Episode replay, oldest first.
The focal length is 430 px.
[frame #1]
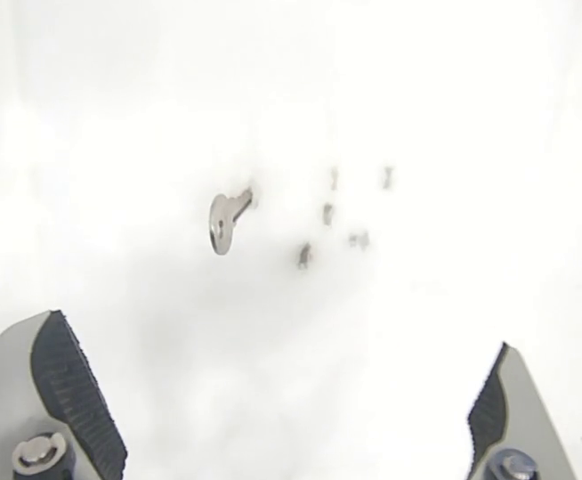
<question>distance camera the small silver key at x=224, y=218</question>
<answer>16.4 centimeters</answer>
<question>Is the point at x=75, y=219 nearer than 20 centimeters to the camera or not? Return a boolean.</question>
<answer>true</answer>
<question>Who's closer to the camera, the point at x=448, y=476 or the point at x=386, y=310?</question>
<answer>the point at x=386, y=310</answer>
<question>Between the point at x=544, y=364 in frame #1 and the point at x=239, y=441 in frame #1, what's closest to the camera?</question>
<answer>the point at x=239, y=441 in frame #1</answer>
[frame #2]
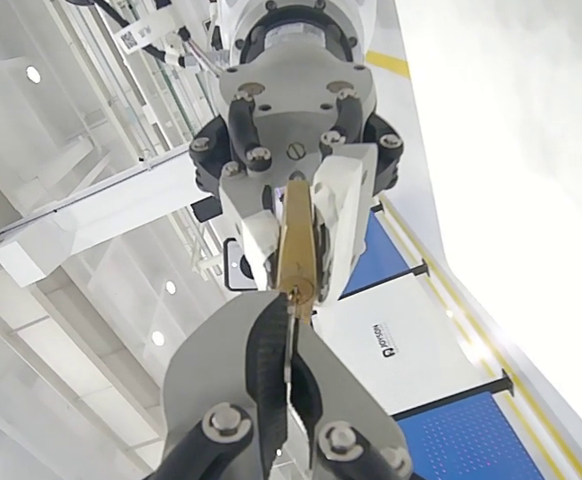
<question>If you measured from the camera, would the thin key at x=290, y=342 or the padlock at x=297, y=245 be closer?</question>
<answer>the thin key</answer>
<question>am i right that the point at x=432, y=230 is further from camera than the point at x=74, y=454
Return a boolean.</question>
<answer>false</answer>
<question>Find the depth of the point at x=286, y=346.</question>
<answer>11.7 centimeters</answer>
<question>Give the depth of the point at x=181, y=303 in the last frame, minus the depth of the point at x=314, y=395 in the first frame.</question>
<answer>575.0 centimeters</answer>
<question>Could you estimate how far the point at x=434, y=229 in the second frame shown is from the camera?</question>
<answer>316.0 centimeters</answer>
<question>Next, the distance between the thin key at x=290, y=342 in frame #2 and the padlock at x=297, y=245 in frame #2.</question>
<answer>3.4 centimeters</answer>
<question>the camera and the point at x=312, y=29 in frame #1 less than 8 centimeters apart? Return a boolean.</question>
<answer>false</answer>
